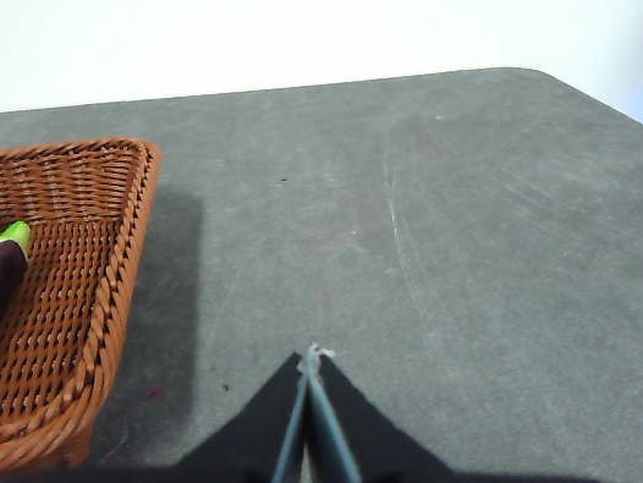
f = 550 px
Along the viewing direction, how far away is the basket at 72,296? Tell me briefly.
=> It's about 338 mm away.
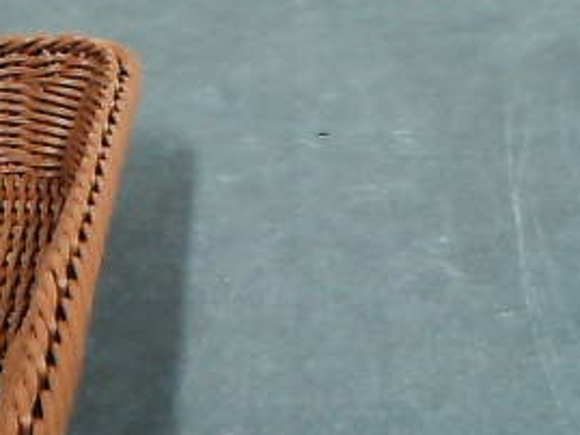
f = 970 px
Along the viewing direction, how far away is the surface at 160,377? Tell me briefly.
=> It's about 327 mm away.
